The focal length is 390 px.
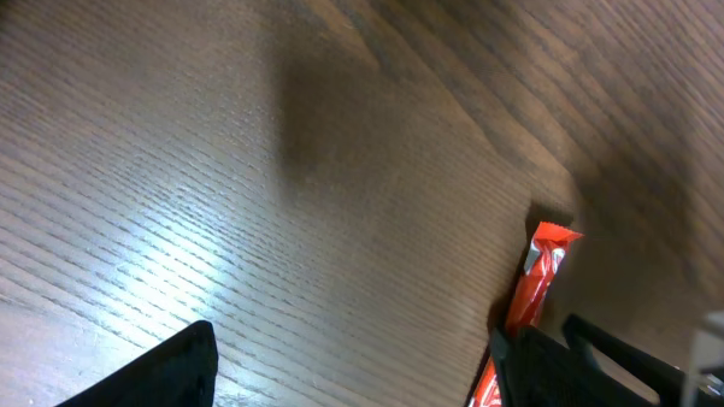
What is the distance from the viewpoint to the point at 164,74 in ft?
0.582

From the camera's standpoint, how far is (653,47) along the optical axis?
22.5 centimetres

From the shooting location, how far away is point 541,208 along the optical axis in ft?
0.753

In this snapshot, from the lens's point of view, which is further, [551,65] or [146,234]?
[551,65]

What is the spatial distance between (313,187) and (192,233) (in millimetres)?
64

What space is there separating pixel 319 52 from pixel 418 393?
0.660 ft

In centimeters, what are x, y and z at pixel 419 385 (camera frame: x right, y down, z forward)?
(3.5, 11.0, 23.5)

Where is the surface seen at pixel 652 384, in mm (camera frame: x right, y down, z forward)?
(137, 85, 181)

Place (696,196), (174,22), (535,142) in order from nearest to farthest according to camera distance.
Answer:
(174,22)
(535,142)
(696,196)

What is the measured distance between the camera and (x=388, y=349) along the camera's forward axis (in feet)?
0.741

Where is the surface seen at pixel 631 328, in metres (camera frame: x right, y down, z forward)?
(0.182, 0.084, 0.260)

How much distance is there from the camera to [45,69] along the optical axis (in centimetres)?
16.8

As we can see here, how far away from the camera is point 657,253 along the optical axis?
0.253 metres

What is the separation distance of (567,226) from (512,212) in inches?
1.56

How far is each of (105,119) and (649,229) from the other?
1.030 ft

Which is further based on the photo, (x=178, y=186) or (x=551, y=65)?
(x=551, y=65)

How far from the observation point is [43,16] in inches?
6.47

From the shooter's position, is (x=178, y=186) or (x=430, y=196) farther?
(x=430, y=196)

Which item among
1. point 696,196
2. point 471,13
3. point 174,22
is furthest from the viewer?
point 696,196

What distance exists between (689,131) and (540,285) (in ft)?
0.451

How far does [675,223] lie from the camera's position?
0.824ft

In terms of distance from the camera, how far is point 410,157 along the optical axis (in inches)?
8.18

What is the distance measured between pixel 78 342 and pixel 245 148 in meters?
0.126
